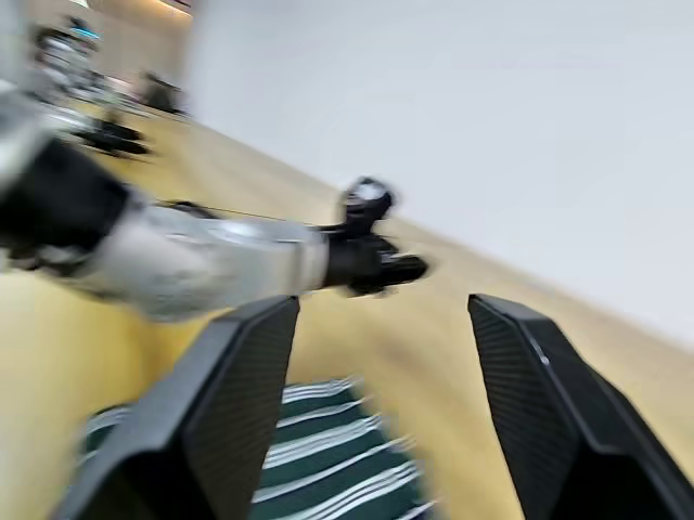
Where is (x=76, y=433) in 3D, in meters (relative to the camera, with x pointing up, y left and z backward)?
(-0.101, 0.179, -0.213)

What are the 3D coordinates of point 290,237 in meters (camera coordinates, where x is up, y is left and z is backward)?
(0.032, 0.048, -0.260)

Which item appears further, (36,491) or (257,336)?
(36,491)

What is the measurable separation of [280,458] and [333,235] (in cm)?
18.2

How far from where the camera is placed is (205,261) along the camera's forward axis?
0.217 metres

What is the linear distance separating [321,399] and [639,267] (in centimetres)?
65.2

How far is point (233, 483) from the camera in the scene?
0.065 m

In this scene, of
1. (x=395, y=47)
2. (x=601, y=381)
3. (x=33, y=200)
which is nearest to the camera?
(x=601, y=381)

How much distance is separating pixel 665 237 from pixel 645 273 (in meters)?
0.069

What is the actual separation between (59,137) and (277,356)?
19.2 centimetres

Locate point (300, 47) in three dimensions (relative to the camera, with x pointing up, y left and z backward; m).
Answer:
(0.788, 0.171, -1.122)

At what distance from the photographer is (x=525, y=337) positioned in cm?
7.0

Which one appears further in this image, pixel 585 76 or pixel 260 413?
pixel 585 76

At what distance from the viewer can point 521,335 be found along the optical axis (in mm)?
71

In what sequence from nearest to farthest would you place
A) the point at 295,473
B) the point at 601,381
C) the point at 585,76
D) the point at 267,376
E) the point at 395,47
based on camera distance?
the point at 601,381 < the point at 267,376 < the point at 295,473 < the point at 585,76 < the point at 395,47

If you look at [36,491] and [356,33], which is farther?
[356,33]

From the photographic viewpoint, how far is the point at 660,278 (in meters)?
0.582

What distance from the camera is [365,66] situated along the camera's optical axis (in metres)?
0.961

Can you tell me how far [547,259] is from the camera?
72.7cm

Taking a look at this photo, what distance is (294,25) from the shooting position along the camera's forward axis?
1.131 meters

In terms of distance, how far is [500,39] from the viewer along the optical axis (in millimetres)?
727

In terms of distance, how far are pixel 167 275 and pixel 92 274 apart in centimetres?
3.8

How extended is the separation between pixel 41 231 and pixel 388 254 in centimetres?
24.6
